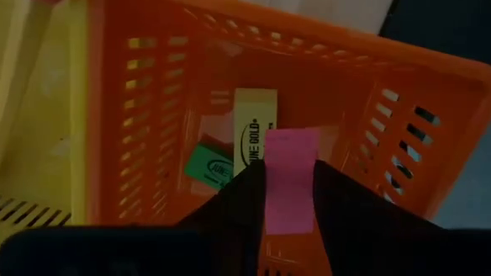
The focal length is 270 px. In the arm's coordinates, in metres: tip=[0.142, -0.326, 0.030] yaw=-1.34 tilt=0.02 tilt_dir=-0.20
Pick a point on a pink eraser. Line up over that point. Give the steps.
Pink eraser: at (289, 179)
Where the gripper would land: (291, 174)
Error right in the picture ≈ -0.001 m
Error up in the picture ≈ -0.002 m
Picture right, in the arm's axes = (cos(yaw), sin(yaw)) = (cos(-1.34), sin(-1.34)) = (0.229, -0.973)
Picture up, in the arm's axes = (-sin(yaw), cos(yaw)) = (0.973, 0.229)
Move = error right × picture right + error up × picture up = -0.001 × (0.229, -0.973) + (-0.002) × (0.973, 0.229) = (-0.002, 0.001) m
New position = tip + move = (0.142, -0.326) + (-0.002, 0.001) = (0.140, -0.325) m
Length of the move = √((-0.002)² + 0.001²) = 0.002 m
Already lined up (within 0.02 m)? 0.002 < 0.02, so yes
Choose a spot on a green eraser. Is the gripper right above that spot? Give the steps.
Green eraser: at (210, 166)
Where the gripper would land: (291, 174)
Error right in the picture ≈ -0.040 m
Error up in the picture ≈ -0.012 m (as if seen from straight overhead; perspective puts the point's pixel above the landing spot)
Picture right, in the arm's axes = (cos(yaw), sin(yaw)) = (cos(-1.34), sin(-1.34)) = (0.229, -0.973)
Picture up, in the arm's axes = (-sin(yaw), cos(yaw)) = (0.973, 0.229)
Move = error right × picture right + error up × picture up = -0.040 × (0.229, -0.973) + (-0.012) × (0.973, 0.229) = (-0.021, 0.036) m
New position = tip + move = (0.142, -0.326) + (-0.021, 0.036) = (0.121, -0.290) m
Length of the move = √((-0.021)² + 0.036²) = 0.042 m
Lined up (within 0.02 m)? 0.042 ≥ 0.02, so no
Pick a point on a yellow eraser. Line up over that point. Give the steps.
Yellow eraser: at (254, 129)
Where the gripper would land: (291, 174)
Error right in the picture ≈ -0.016 m
Error up in the picture ≈ 0.010 m
Picture right, in the arm's axes = (cos(yaw), sin(yaw)) = (cos(-1.34), sin(-1.34)) = (0.229, -0.973)
Picture up, in the arm's axes = (-sin(yaw), cos(yaw)) = (0.973, 0.229)
Move = error right × picture right + error up × picture up = -0.016 × (0.229, -0.973) + 0.010 × (0.973, 0.229) = (0.006, 0.018) m
New position = tip + move = (0.142, -0.326) + (0.006, 0.018) = (0.148, -0.308) m
Length of the move = √(0.006² + 0.018²) = 0.019 m
Already lined up (within 0.02 m)? 0.019 < 0.02, so yes
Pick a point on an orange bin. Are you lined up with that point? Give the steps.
Orange bin: at (433, 116)
Where the gripper would land: (291, 174)
Error right in the picture ≈ 0.048 m
Error up in the picture ≈ 0.026 m
Picture right, in the arm's axes = (cos(yaw), sin(yaw)) = (cos(-1.34), sin(-1.34)) = (0.229, -0.973)
Picture up, in the arm's axes = (-sin(yaw), cos(yaw)) = (0.973, 0.229)
Move = error right × picture right + error up × picture up = 0.048 × (0.229, -0.973) + 0.026 × (0.973, 0.229) = (0.036, -0.041) m
New position = tip + move = (0.142, -0.326) + (0.036, -0.041) = (0.178, -0.367) m
Length of the move = √(0.036² + (-0.041)²) = 0.055 m
Lined up (within 0.02 m)? 0.055 ≥ 0.02, so no
